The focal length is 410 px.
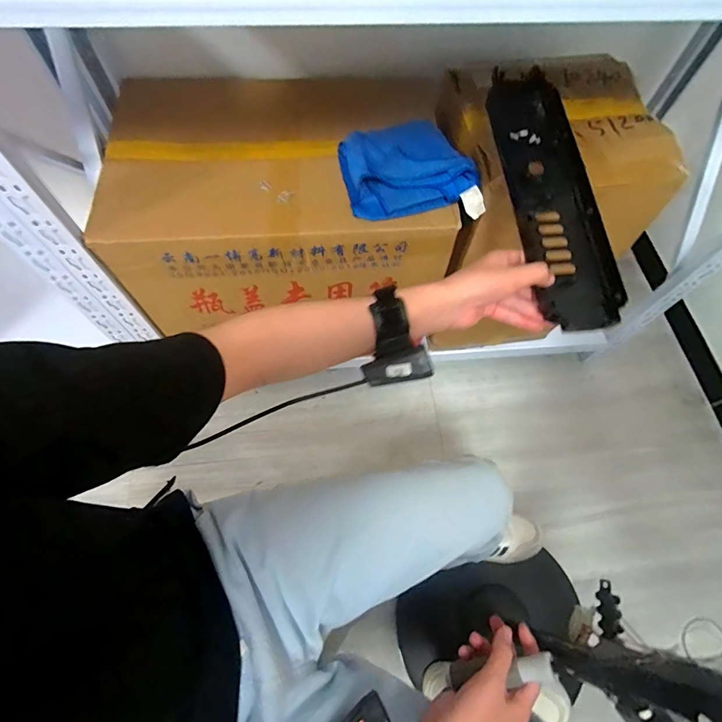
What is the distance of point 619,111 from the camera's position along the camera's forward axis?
670 mm

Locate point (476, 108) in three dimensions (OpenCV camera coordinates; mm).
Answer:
(185, -405, 659)

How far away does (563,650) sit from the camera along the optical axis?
0.602 meters

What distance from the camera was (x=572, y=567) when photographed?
1.032 metres

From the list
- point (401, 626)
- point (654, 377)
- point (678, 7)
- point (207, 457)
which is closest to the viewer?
point (678, 7)

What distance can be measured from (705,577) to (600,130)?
1.089 m

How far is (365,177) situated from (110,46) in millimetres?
508

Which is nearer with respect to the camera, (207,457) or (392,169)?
(392,169)

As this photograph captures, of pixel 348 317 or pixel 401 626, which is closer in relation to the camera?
pixel 348 317

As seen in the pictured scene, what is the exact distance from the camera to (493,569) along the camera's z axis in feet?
3.001

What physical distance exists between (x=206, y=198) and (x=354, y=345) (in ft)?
1.365

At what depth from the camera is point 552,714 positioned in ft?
2.654

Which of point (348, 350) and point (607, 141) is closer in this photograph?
point (348, 350)

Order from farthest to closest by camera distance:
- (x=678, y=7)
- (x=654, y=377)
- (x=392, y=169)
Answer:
(x=654, y=377)
(x=392, y=169)
(x=678, y=7)

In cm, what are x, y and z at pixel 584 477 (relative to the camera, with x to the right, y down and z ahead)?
(61.3, 31.8, 112.5)

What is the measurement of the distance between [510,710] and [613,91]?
0.888m

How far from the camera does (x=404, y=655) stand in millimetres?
867

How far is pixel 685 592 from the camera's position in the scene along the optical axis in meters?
1.011

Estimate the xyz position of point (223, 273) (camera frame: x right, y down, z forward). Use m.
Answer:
(-0.232, -0.148, 0.693)

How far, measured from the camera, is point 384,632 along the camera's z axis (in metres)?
0.915

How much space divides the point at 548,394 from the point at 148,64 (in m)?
1.241

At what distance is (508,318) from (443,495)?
0.218 meters

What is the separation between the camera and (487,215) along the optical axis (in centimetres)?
62.5
